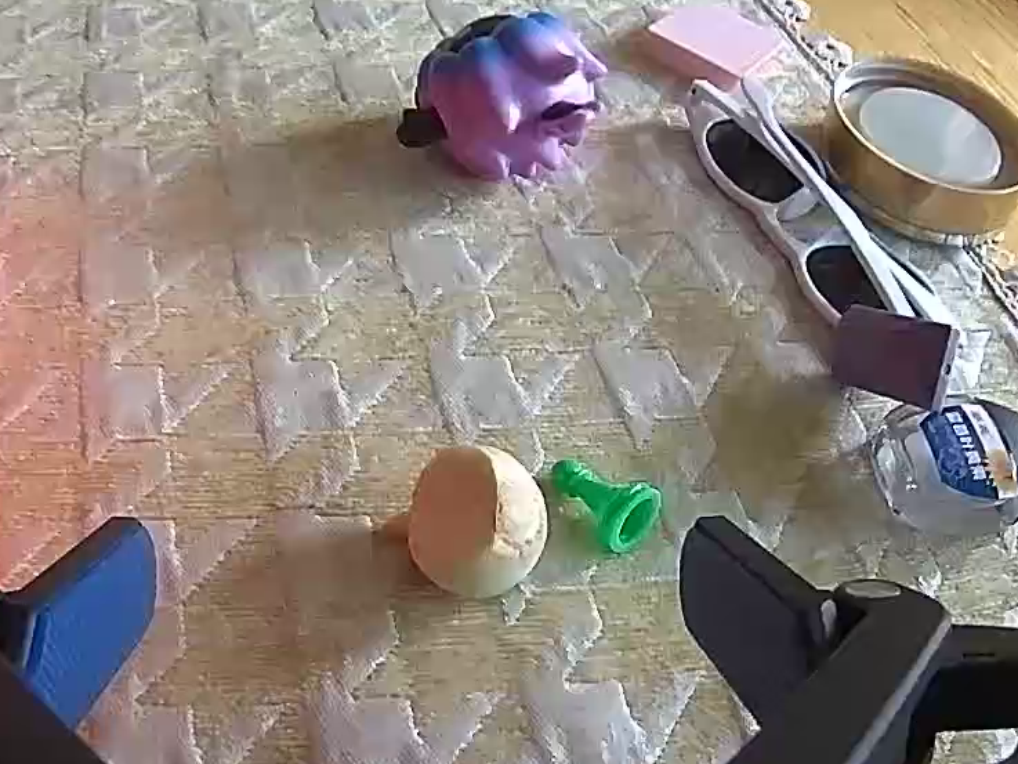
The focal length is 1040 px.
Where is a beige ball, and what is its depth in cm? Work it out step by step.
Location: (481, 510)
Edges: (477, 446), (477, 597)
Apparent size = 597 - 446 = 151 px
Physical size ≈ 3.1 cm
Distance from the camera = focal length × physical size / apparent size = 1040 × 3.1 / 151 = 21.4 cm
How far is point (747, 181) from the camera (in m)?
0.318
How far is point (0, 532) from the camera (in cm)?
21.7
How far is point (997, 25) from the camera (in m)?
0.432
